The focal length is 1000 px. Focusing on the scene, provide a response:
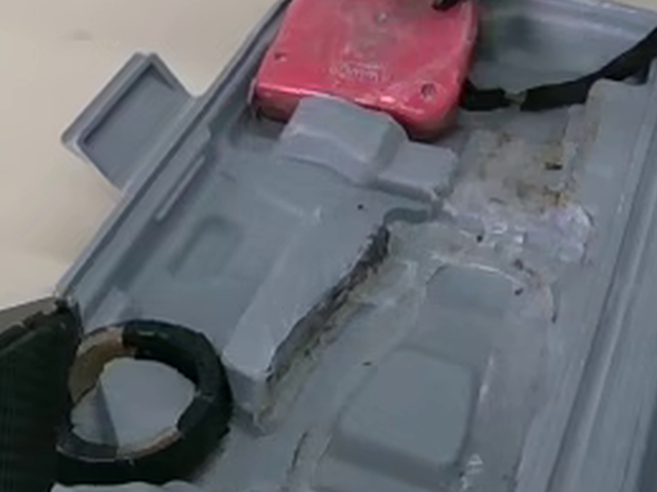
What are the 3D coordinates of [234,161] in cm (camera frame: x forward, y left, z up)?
(27.9, 2.7, 2.3)

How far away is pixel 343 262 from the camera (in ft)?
0.80

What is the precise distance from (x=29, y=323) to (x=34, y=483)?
0.01m

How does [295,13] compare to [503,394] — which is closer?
[503,394]

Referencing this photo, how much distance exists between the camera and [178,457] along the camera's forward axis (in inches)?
8.32

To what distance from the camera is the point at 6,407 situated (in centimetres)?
8.2

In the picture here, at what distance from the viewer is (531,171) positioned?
272 mm

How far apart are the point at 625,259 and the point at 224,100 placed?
4.69 inches

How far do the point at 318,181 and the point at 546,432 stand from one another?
0.10m

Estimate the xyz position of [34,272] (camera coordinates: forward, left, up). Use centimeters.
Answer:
(27.2, 8.0, -0.7)

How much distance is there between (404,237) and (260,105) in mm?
64

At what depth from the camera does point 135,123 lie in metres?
0.27

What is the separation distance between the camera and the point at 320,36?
297 millimetres

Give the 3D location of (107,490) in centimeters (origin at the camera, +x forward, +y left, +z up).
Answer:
(20.7, 4.6, -5.1)

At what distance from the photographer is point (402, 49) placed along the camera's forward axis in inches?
11.48

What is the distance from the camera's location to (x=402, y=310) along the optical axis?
0.792 ft

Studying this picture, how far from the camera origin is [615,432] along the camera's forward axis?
0.653 ft

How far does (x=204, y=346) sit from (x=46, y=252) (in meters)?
0.07

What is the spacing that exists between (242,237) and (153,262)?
0.02 meters
